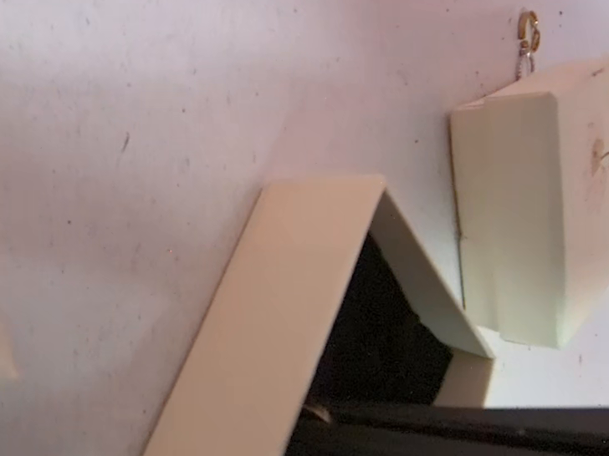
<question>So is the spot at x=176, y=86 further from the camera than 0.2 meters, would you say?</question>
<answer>No</answer>
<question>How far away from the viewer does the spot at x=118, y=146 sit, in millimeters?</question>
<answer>111 millimeters</answer>
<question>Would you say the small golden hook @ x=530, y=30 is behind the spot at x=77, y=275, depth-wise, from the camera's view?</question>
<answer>Yes</answer>
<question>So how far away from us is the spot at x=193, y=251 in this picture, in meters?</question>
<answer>0.130 meters</answer>
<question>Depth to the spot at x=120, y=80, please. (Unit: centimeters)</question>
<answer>11.1 centimeters</answer>
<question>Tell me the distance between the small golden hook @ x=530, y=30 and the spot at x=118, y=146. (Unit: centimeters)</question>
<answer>24.9 centimeters</answer>
